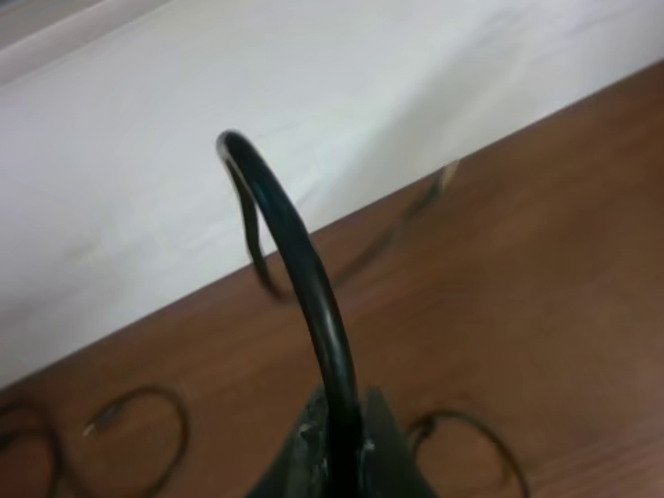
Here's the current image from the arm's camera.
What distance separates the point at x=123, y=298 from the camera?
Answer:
61.4 centimetres
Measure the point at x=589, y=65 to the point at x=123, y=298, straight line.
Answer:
71.6 centimetres
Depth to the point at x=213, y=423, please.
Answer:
55.6 centimetres
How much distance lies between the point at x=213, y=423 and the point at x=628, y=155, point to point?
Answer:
63.5 centimetres
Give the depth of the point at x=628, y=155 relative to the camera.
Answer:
57.1 centimetres
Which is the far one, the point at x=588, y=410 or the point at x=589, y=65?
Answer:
the point at x=589, y=65
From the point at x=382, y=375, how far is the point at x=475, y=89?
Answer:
37.2 centimetres
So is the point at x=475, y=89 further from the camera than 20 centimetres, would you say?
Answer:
yes
